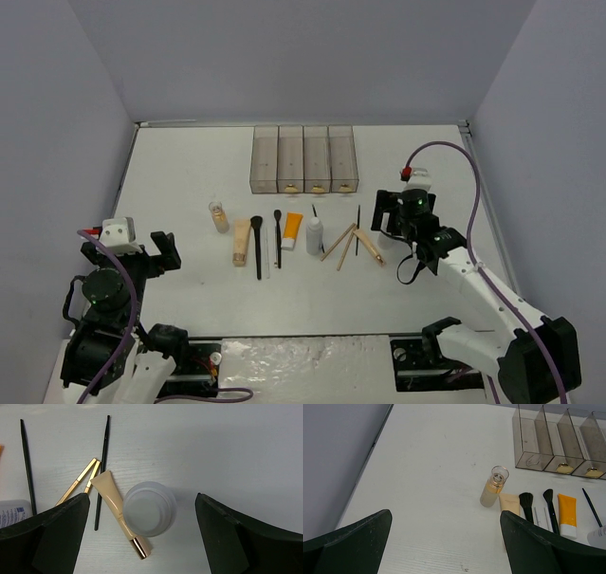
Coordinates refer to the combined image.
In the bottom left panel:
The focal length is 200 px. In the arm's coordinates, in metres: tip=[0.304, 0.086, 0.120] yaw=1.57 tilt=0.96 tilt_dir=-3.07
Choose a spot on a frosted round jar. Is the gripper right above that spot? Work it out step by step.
Frosted round jar: at (149, 508)
Spot straight below the gripper: (141, 497)
Offset right in the picture ~ 0.009 m
Offset up in the picture ~ -0.005 m
Picture right, in the arm's axes = (cos(yaw), sin(yaw)) = (cos(1.57), sin(1.57)) = (0.001, 1.000)
Picture up, in the arm's axes = (-sin(yaw), cos(yaw)) = (-1.000, 0.001)
Move = offset right * picture right + offset up * picture up = 0.009 * (0.001, 1.000) + (-0.005) * (-1.000, 0.001) = (0.005, 0.009) m
Target = tip + move = (0.304, 0.086) + (0.005, 0.009) = (0.309, 0.095) m
Distance to move = sqrt(0.005**2 + 0.009**2) = 0.010 m
Lined up (within 0.02 m)? 0.010 < 0.02, so yes
